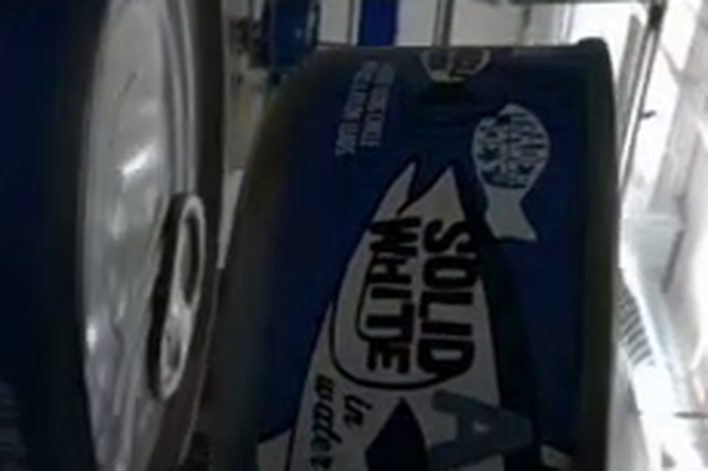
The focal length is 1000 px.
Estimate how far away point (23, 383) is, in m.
0.101
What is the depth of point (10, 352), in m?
0.099
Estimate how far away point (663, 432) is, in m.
4.715
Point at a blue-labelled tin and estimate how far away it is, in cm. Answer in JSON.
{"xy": [410, 404], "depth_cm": 8.3}
